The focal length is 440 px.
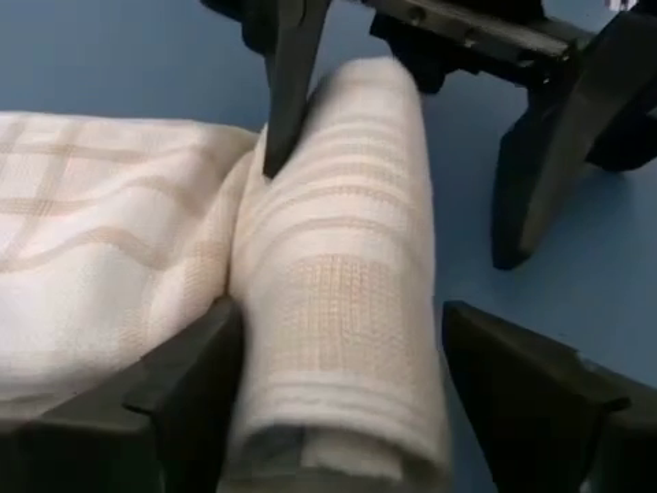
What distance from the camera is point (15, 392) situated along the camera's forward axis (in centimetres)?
10.0

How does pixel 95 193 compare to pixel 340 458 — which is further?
pixel 95 193

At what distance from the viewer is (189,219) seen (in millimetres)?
128

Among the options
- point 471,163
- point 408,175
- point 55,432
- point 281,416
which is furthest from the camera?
point 471,163

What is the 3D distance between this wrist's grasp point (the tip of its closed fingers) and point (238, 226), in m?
0.04

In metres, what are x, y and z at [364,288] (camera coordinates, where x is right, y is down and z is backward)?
(0.007, 0.009, -0.094)

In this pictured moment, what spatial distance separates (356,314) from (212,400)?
3.3 cm

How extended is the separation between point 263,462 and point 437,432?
0.113 feet

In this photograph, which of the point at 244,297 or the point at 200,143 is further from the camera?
the point at 200,143

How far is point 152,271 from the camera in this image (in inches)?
4.54

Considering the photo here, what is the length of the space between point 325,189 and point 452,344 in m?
0.05

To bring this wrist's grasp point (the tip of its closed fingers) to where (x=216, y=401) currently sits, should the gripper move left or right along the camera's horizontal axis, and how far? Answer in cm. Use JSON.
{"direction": "left", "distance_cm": 2.5}

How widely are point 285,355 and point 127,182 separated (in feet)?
0.27

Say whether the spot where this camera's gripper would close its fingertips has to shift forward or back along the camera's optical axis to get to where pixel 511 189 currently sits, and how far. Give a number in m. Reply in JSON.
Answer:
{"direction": "forward", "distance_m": 0.029}

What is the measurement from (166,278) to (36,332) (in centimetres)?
3.3

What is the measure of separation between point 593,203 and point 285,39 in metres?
0.13

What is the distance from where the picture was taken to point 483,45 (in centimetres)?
15.3

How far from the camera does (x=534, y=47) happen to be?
0.15 m

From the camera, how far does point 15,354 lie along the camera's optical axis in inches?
3.90

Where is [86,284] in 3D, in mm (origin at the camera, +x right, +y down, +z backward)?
(-62, 10, -109)

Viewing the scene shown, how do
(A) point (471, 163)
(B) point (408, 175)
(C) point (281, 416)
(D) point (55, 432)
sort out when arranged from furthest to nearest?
(A) point (471, 163), (B) point (408, 175), (C) point (281, 416), (D) point (55, 432)

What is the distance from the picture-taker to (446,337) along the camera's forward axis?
104 mm

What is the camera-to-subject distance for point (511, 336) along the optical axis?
86 mm

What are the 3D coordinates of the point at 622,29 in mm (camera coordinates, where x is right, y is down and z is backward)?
(86, -64, -135)

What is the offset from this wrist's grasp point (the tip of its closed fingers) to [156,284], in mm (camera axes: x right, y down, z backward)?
(-48, -10, -4)

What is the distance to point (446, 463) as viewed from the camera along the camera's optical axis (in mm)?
87

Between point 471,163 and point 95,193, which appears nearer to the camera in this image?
point 95,193
